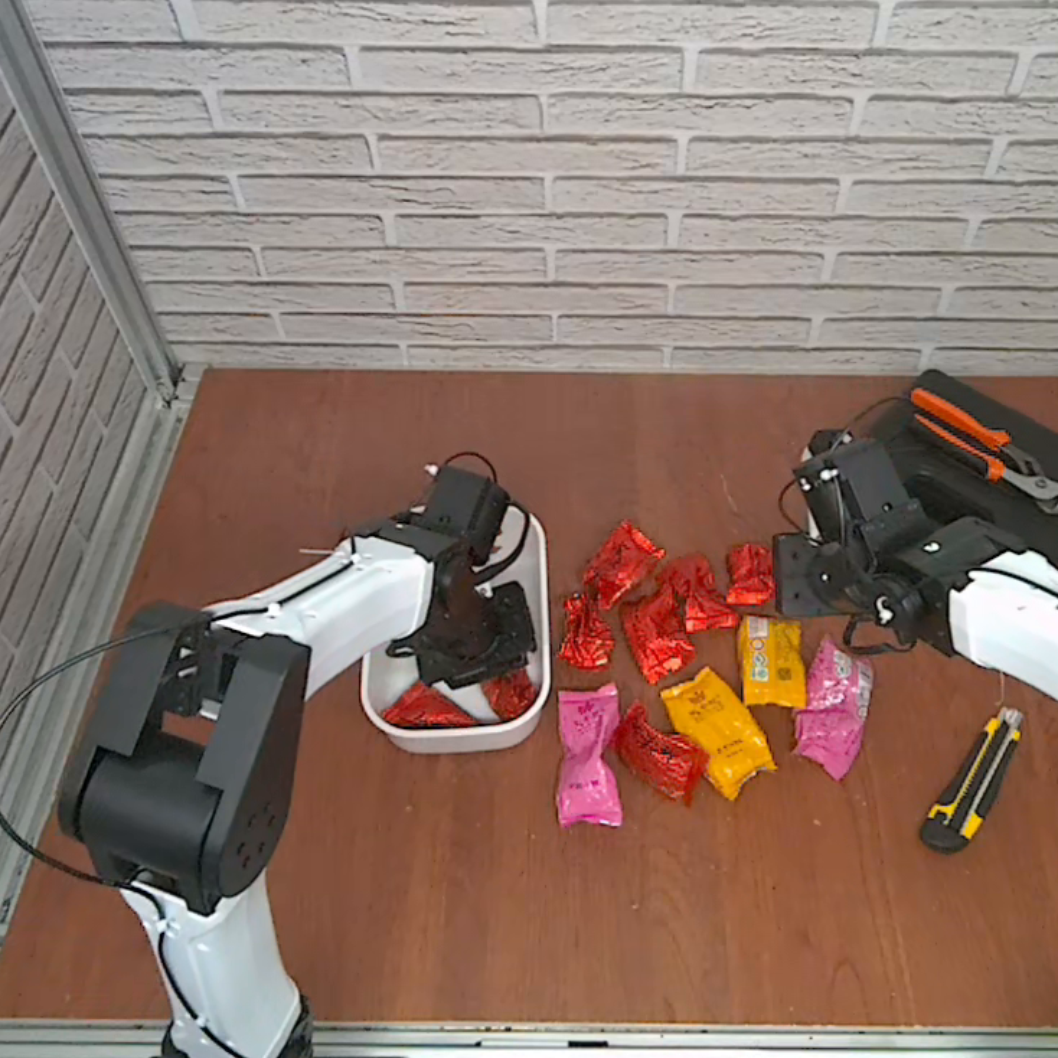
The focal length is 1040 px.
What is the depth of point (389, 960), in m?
0.83
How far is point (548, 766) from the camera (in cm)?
92.8
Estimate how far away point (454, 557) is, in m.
0.73
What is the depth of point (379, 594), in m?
0.64
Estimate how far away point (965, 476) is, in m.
1.06
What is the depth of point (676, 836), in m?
0.89
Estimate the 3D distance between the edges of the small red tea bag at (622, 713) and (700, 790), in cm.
9.2
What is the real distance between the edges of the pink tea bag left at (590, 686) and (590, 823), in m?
0.12
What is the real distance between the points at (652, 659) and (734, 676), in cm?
7.8
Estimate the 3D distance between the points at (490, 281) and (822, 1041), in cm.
80.8
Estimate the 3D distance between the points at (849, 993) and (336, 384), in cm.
83.5
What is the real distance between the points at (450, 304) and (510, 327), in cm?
7.5
